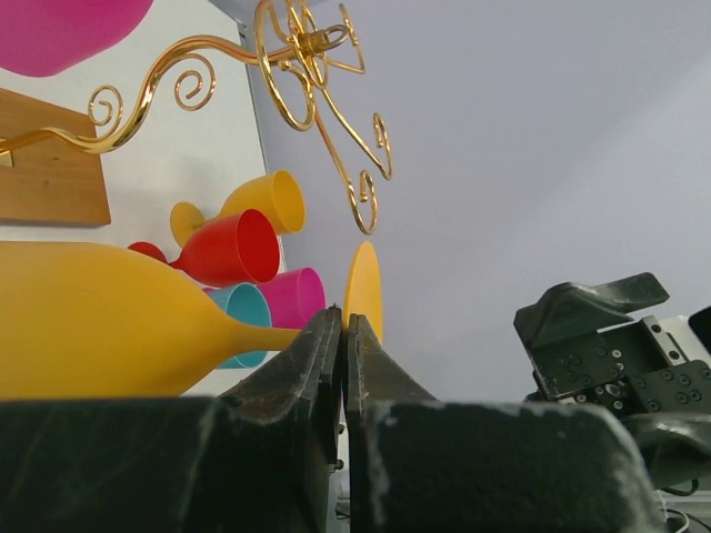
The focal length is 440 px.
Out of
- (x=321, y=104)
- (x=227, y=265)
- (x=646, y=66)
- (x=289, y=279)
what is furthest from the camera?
(x=321, y=104)

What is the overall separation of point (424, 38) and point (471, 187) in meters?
0.297

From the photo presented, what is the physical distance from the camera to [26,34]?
0.743 ft

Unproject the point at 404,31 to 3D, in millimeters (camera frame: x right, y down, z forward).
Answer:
(86, -461, 832)

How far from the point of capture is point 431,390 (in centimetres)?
88.1

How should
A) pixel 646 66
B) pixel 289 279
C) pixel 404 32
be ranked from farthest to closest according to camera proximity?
pixel 404 32, pixel 646 66, pixel 289 279

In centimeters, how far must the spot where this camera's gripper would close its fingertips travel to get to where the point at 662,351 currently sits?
24.6

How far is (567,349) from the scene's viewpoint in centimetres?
28.8

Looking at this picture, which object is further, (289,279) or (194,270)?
(289,279)

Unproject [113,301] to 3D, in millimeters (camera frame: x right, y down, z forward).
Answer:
(-69, 9, 121)

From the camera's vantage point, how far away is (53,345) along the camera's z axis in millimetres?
109

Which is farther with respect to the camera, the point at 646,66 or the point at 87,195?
the point at 646,66

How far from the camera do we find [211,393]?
1.986ft

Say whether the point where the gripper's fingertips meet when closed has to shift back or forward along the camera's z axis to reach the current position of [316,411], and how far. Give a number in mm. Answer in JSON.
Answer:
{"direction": "back", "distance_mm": 75}

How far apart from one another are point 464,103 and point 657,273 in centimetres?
45.7

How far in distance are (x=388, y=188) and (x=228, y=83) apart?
1.157 feet

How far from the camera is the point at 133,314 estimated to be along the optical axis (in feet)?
0.397

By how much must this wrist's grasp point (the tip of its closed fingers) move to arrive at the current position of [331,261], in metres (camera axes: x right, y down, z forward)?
(-0.056, -0.036, 0.766)

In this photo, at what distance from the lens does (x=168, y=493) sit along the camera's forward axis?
3.0cm

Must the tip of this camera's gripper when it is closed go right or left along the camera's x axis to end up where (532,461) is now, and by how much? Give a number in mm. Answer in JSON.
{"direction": "right", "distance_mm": 17}

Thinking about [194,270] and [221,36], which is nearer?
[194,270]

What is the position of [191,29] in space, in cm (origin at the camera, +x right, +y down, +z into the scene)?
(-27.5, -39.3, 70.1)

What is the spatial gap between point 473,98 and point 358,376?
2.708ft

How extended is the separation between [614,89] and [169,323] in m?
0.857

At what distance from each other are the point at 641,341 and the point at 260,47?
0.295 m

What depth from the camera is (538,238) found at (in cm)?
80.0

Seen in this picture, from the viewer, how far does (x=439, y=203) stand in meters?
0.843
